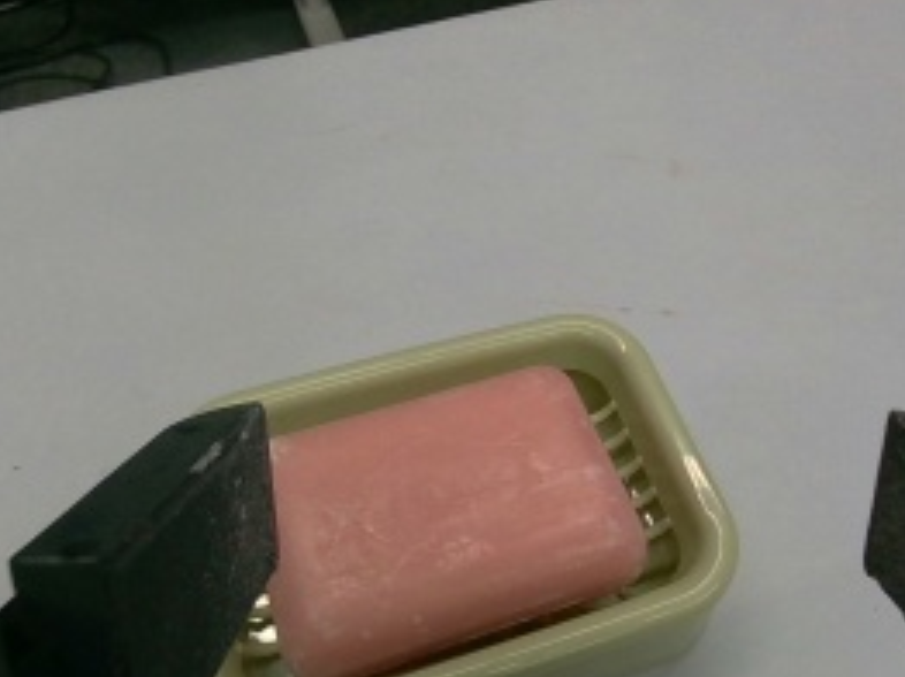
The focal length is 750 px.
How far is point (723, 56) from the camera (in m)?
0.318
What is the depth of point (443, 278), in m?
0.247
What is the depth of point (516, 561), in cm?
15.0
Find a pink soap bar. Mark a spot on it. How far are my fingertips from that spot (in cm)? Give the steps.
Where the fingertips would meet: pixel (561, 454), depth ~ 11.4 cm
Pink soap bar: pixel (457, 523), depth ~ 15.3 cm
Forward = object depth - fingertip depth = 15.3 - 11.4 = 3.9 cm
Right of the fingertips ~ -1.8 cm
Down from the fingertips ~ 1.7 cm
Distance = sqrt(forward**2 + right**2 + down**2) = sqrt(3.9**2 + (-1.8)**2 + 1.7**2) = 4.6 cm
